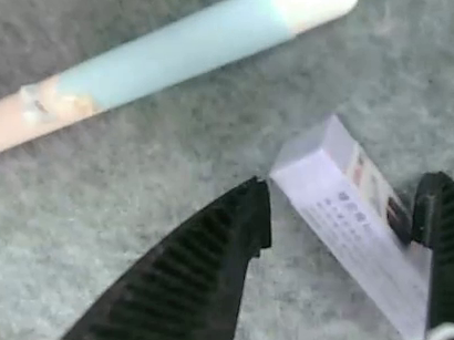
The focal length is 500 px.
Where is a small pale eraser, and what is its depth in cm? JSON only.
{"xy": [332, 184], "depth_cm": 10.4}
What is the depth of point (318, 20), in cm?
9.5
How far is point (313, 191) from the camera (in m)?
0.105
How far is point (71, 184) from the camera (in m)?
0.139
